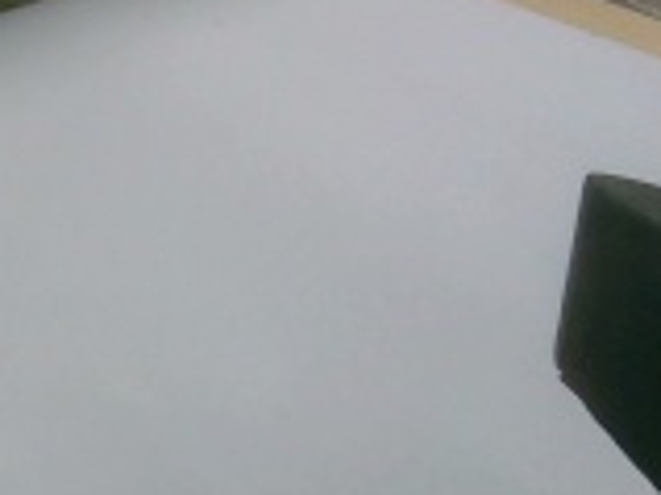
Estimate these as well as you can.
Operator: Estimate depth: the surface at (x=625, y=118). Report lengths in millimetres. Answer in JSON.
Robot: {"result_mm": 427}
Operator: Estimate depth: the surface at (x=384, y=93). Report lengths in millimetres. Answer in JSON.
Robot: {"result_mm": 415}
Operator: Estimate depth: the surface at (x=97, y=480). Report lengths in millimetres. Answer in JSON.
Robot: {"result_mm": 238}
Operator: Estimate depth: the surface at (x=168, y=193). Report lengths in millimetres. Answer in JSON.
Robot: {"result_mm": 337}
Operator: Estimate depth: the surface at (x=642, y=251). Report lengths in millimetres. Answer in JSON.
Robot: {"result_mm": 98}
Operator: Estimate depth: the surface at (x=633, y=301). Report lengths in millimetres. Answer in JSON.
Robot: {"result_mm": 100}
